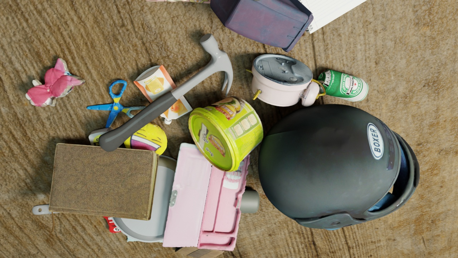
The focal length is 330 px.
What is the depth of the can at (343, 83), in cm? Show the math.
Edges: (317, 78), (367, 92)
Physical size across the line of sight ≈ 11.1 cm
Size in the image = √((367 - 317)² + (92 - 78)²) = 52 px
Depth = focal length · physical size / size in the image = 330 · 11.1 / 52 = 70.4 cm
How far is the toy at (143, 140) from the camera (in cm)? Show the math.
Edges: (124, 141), (165, 150)
Physical size across the line of sight ≈ 9.1 cm
Size in the image = √((165 - 124)² + (150 - 141)²) = 42 px
Depth = focal length · physical size / size in the image = 330 · 9.1 / 42 = 71.5 cm
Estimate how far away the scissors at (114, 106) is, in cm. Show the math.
Edges: (87, 109), (124, 80)
Physical size across the line of sight ≈ 9.8 cm
Size in the image = √((124 - 87)² + (109 - 80)²) = 47 px
Depth = focal length · physical size / size in the image = 330 · 9.8 / 47 = 68.8 cm
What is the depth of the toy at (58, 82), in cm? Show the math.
Edges: (27, 99), (67, 65)
Physical size across the line of sight ≈ 10.1 cm
Size in the image = √((67 - 27)² + (99 - 65)²) = 52 px
Depth = focal length · physical size / size in the image = 330 · 10.1 / 52 = 64.1 cm
